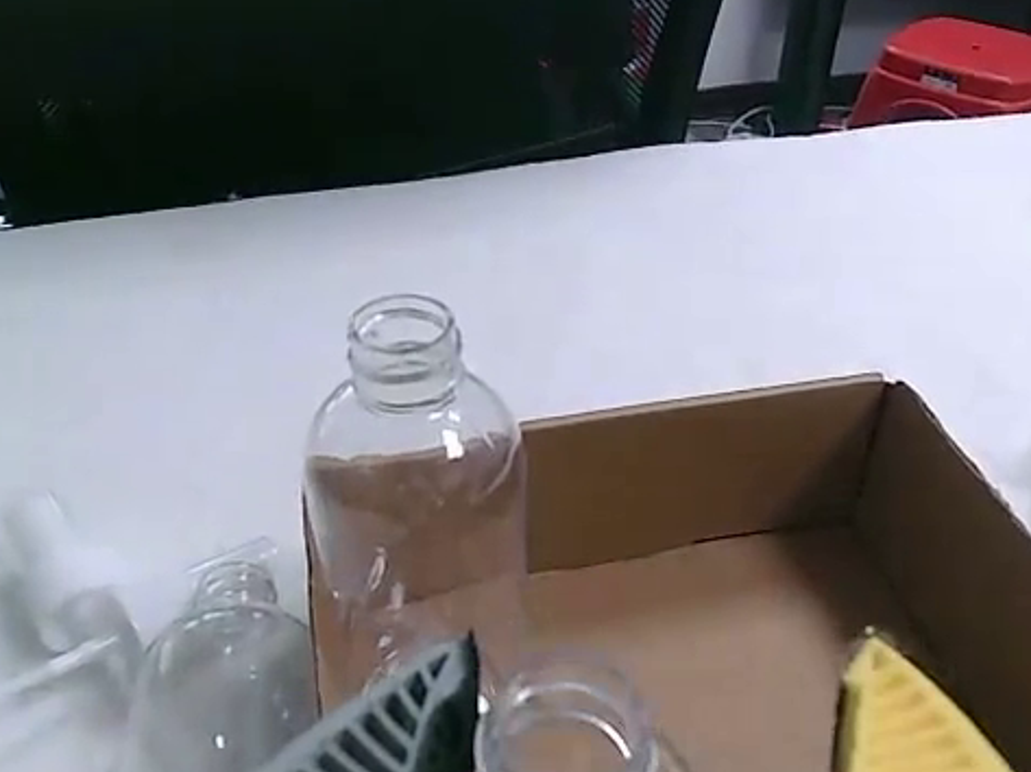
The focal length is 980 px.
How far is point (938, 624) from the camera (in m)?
0.259
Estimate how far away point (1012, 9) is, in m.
2.317
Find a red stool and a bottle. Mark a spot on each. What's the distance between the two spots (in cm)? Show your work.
Red stool: at (944, 68), depth ≈ 156.4 cm
Bottle: at (413, 461), depth ≈ 18.4 cm
Offset across the image ≈ 88.6 cm
Depth offset = 156.4 - 18.4 = 138.0 cm
Distance = √(offset across the image² + depth offset²) = √(88.6² + 138.0²) = 164.0 cm
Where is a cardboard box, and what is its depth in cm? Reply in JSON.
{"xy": [722, 539], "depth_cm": 29.4}
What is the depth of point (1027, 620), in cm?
22.6
